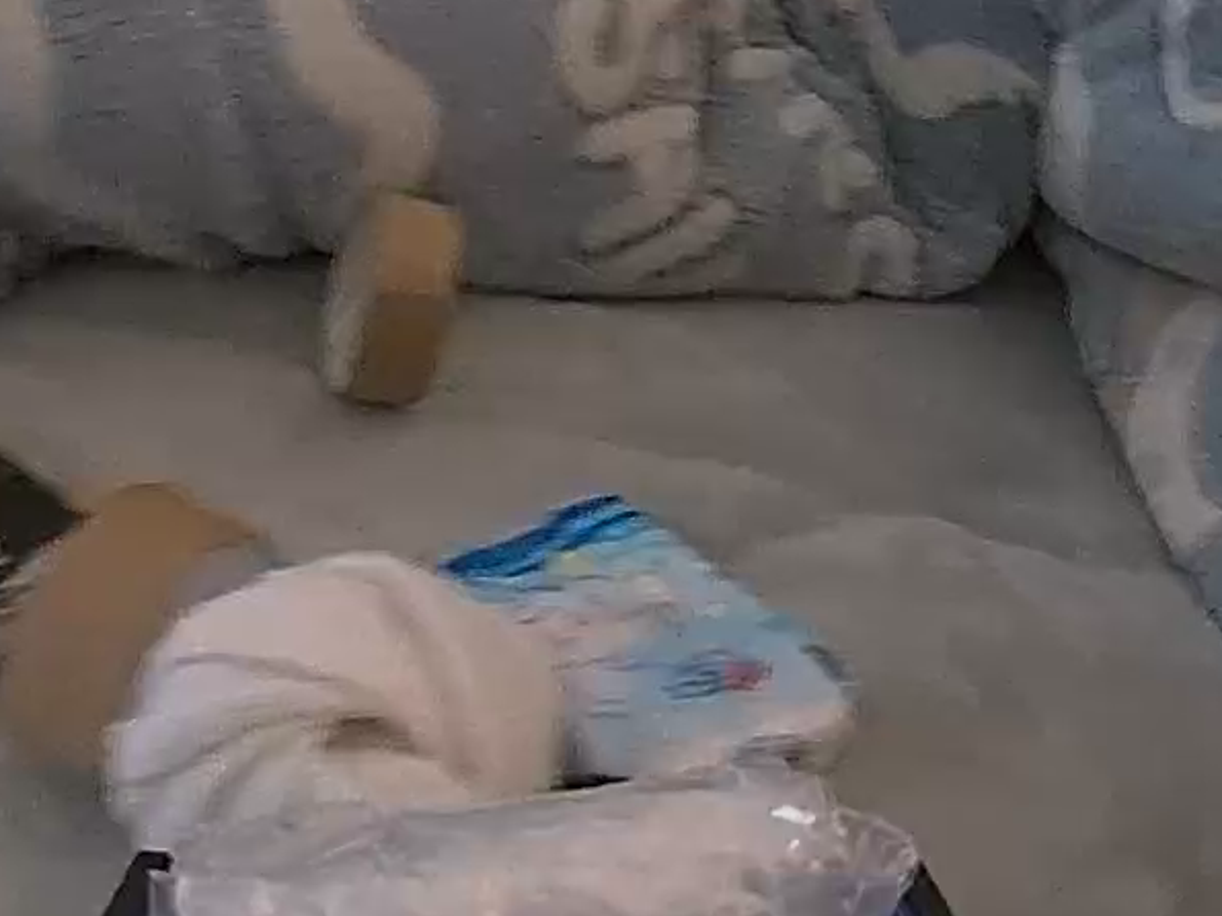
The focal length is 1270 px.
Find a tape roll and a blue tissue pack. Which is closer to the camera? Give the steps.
Tape roll: at (391, 307), depth ≈ 26.0 cm
Blue tissue pack: at (658, 645), depth ≈ 21.6 cm
Comparison: 21.6 < 26.0
Closer to the camera: blue tissue pack
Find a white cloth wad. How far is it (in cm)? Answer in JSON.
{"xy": [352, 707], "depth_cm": 16.5}
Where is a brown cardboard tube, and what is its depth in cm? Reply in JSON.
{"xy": [107, 613], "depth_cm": 18.1}
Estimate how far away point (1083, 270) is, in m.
0.36
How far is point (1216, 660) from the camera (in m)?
0.26
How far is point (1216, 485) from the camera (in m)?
0.28
